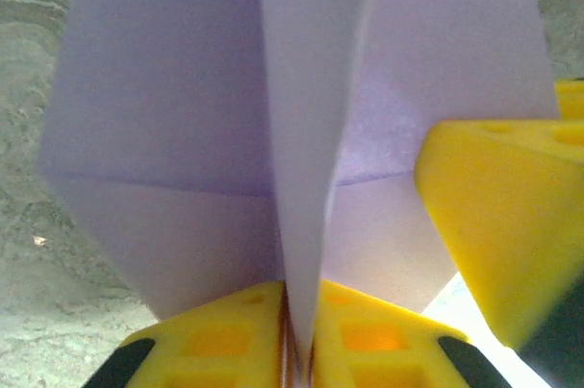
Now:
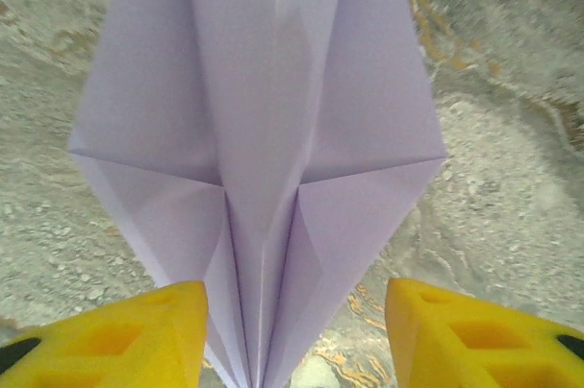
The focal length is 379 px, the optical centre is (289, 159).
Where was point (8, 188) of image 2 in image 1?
out of view
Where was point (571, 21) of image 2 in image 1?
out of view
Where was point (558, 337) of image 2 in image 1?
on the gripper
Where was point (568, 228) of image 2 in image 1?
out of view
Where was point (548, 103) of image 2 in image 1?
out of view
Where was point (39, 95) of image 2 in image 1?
out of view
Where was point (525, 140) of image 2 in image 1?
out of view
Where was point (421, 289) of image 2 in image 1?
on the gripper
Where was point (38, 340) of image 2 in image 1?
on the gripper
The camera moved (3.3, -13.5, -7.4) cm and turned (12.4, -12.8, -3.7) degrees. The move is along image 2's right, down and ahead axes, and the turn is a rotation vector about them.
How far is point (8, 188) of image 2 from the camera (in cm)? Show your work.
In image 1: out of view, so can't triangulate
Depth by eye ≈ 14.0 cm
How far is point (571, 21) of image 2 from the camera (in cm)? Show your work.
In image 1: out of view, so can't triangulate
Depth by eye ≈ 15.1 cm
